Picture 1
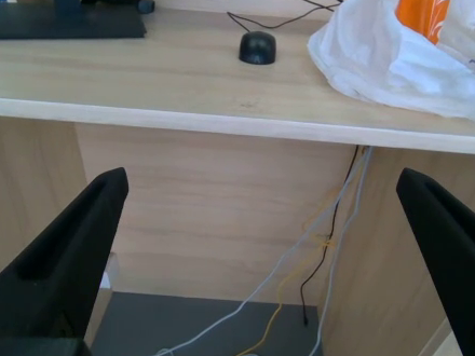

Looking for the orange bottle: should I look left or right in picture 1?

right

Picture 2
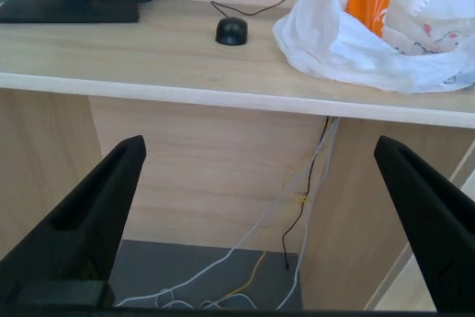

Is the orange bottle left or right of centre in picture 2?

right

